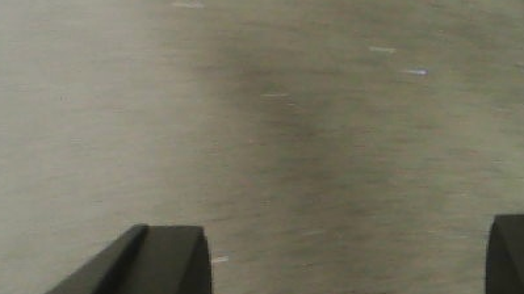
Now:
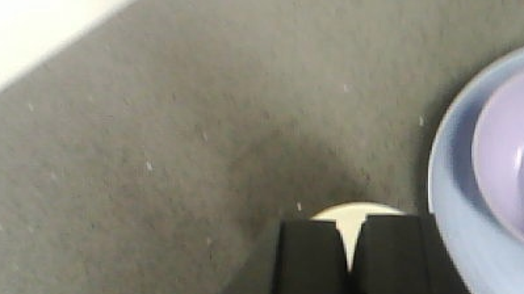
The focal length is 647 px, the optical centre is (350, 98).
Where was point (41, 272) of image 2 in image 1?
[89, 132]
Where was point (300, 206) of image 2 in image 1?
[384, 45]
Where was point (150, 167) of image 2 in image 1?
[194, 2]
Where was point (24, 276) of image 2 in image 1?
[72, 137]
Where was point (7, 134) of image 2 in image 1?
out of view
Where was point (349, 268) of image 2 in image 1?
on the gripper
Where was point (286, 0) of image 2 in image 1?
out of view
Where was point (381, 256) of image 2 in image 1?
on the gripper
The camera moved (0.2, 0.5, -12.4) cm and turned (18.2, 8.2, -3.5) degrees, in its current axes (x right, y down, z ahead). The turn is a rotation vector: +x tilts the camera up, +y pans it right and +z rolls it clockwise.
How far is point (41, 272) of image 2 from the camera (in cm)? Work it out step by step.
In image 1: (89, 132)
Lens distortion: small
With the camera's turn undone = (89, 132) rotated by (-18.2, -8.2, 3.5) degrees = (-59, 338)
Disparity in x = -59 - 41 = -100 px
Pixels from centre = -59 - 350 = -409 px
Depth = (focal length * move right - pixels from centre * move ahead) / disparity = (647 * 0.2 - (-409) * (-12.4)) / (-100) = (129.4 - 5071.6) / (-100) = -4942.2 / (-100) = 49.4 cm
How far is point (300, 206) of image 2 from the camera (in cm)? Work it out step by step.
In image 1: (384, 45)
Lens distortion: small
With the camera's turn undone = (384, 45) rotated by (-18.2, -8.2, 3.5) degrees = (287, 253)
Disparity in y = 253 - 206 = 47 px
Pixels from centre = 253 - 98 = 155 px
Depth = (focal length * move down - pixels from centre * move ahead) / disparity = (647 * 0.5 - 155 * (-12.4)) / 47 = (323.5 - (-1922)) / 47 = 2245.5 / 47 = 47.8 cm
